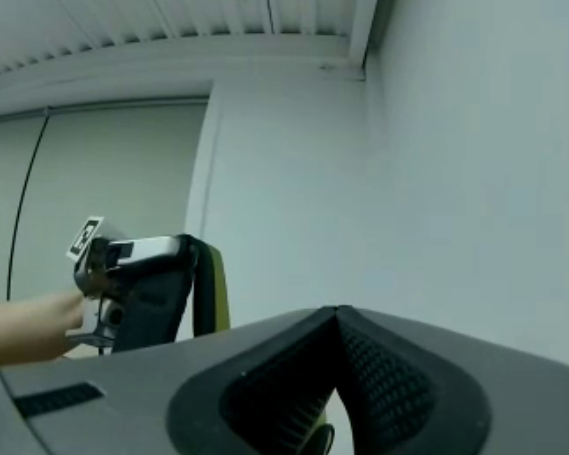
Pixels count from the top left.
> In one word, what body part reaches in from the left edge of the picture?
Arm
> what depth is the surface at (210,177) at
The surface at (210,177) is at a depth of 52.0 inches.
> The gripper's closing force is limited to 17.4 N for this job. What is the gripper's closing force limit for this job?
17.4 N
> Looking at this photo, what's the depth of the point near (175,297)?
The photo places the point near (175,297) at a depth of 9.3 inches.
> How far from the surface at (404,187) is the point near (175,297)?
The vector from the point near (175,297) to the surface at (404,187) has a length of 33.5 inches.
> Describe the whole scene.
The camera looks upward in a room with pale walls and a ribbed white ceiling. Dark gripper jaws on a grey body fill the bottom of the view. On the left, a bare arm reaches in beside a dark and silver device with a black-and-white square marker.
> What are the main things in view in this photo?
Gripper jaws, an arm, a handheld device, walls, ceiling
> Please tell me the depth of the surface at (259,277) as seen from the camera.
Looking through the camera, the surface at (259,277) is about 47.9 inches away.
